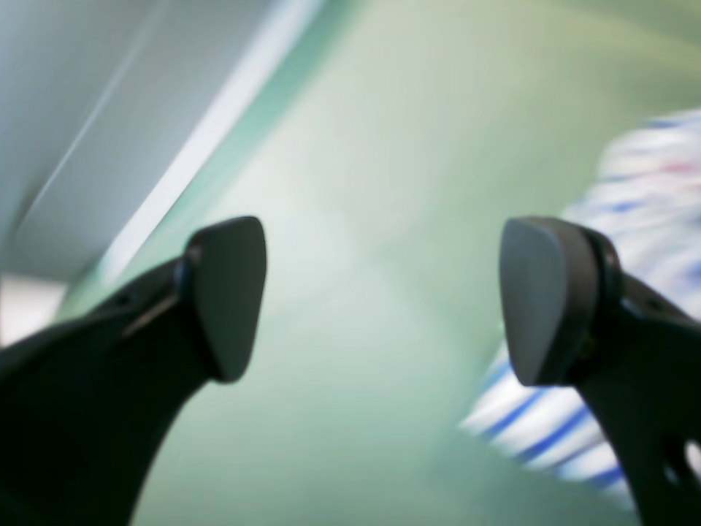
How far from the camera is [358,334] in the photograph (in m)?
0.315

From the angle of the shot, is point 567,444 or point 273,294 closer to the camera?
point 567,444

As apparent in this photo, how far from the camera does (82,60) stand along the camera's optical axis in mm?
436

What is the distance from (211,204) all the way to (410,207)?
0.887 feet

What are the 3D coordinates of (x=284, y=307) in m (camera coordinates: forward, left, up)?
(0.370, 0.059, -0.041)

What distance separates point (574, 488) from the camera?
0.209 metres

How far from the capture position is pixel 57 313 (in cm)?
62.6

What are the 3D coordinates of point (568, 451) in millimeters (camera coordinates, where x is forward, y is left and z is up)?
(209, -122, -106)

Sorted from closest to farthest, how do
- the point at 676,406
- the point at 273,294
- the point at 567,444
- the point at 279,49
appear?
the point at 676,406
the point at 567,444
the point at 273,294
the point at 279,49

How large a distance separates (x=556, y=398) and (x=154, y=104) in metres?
0.517

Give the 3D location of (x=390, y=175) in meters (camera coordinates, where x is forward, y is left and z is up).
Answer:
(0.330, -0.034, 0.073)

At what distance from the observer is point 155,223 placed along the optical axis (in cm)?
54.6

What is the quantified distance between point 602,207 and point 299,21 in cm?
40.3

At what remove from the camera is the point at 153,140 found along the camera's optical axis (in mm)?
519

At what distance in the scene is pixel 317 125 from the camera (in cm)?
40.2

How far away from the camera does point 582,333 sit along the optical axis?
71 millimetres

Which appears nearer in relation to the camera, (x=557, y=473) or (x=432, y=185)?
(x=557, y=473)

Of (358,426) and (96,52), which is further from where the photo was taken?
(96,52)

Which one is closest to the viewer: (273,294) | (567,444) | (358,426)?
(567,444)

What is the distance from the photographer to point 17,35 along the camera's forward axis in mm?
403

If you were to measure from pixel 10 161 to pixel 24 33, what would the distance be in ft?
0.474

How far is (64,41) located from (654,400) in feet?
1.797

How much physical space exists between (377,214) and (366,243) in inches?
1.03
